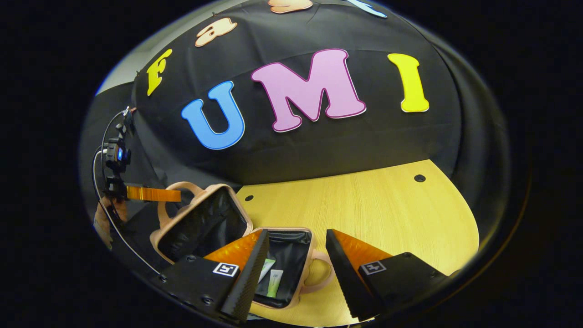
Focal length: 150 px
the wooden table @ column 387, row 213 or the surface at column 333, row 155 in front	wooden table @ column 387, row 213
deeper object, the surface at column 309, row 133 vs the surface at column 362, row 229	surface at column 309, row 133
lens-to-surface at column 210, row 84 distance (mm)	450
the surface at column 330, row 78 or the surface at column 293, row 105 in front	surface at column 330, row 78
